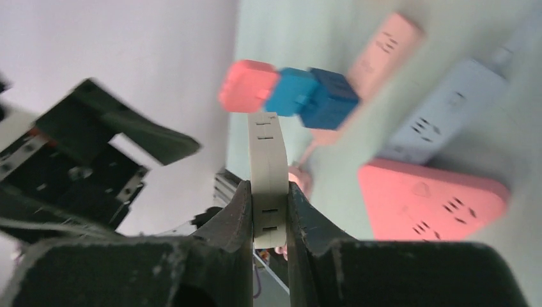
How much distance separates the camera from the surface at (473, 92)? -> Close to 24.7cm.
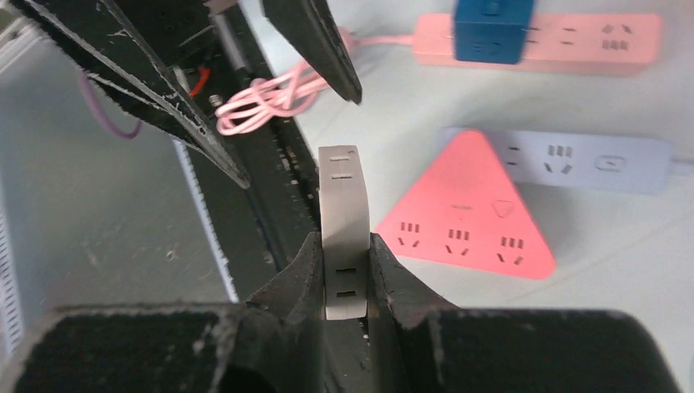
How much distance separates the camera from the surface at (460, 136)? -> Close to 28.4cm.
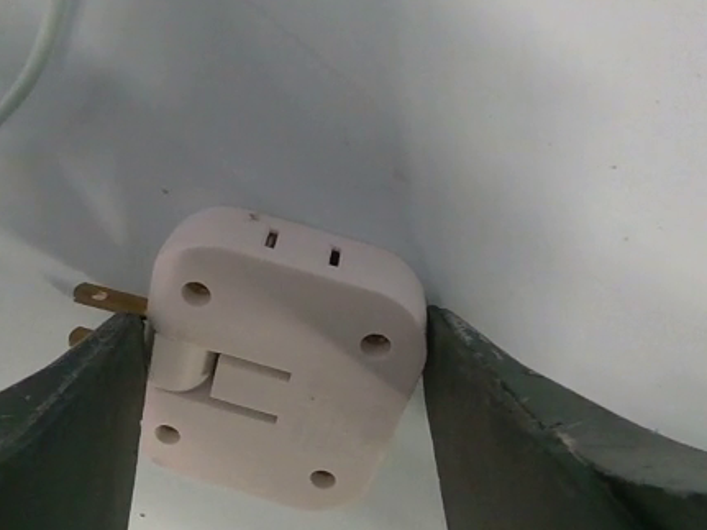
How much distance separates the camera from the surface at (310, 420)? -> Close to 15.1cm.
